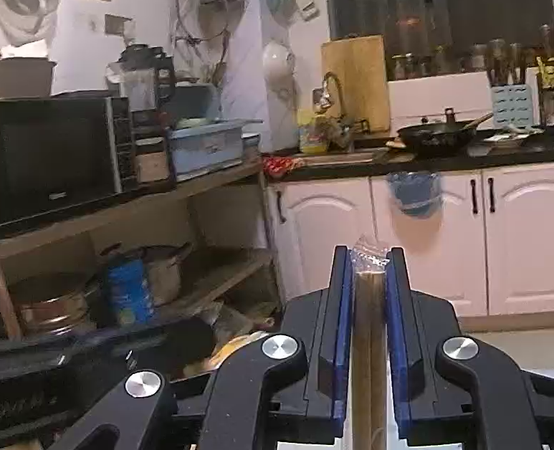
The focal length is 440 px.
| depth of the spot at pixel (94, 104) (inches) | 41 |
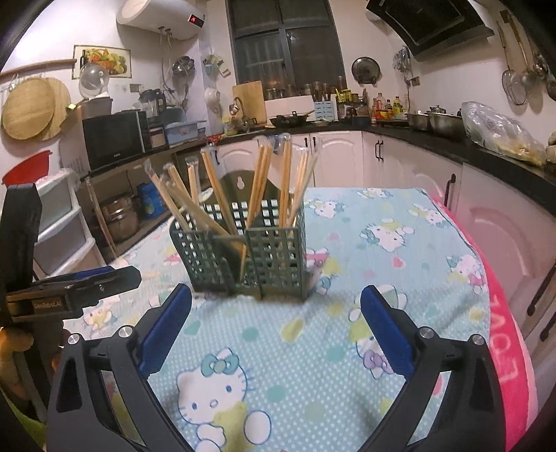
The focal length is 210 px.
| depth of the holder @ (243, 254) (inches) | 11 |
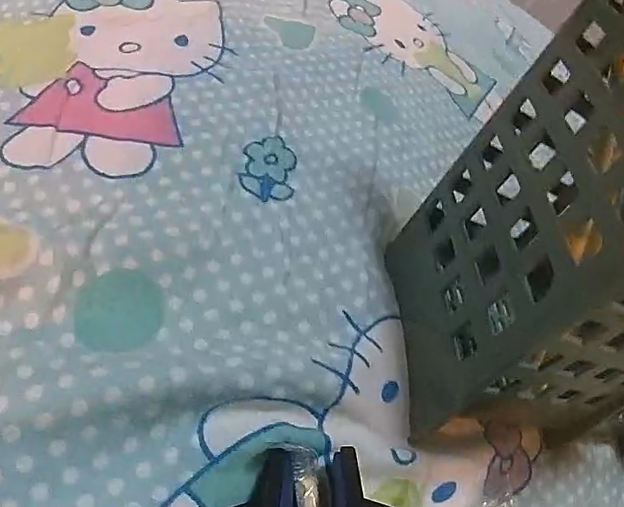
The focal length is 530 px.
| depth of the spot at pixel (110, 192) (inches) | 5 |
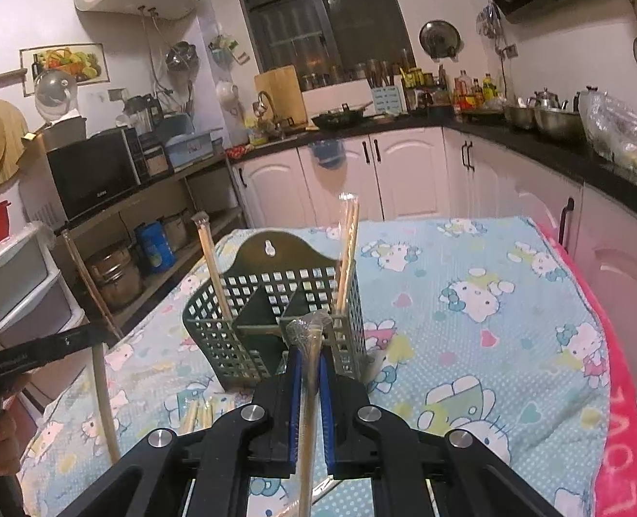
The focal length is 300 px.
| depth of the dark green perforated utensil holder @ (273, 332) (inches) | 10 |
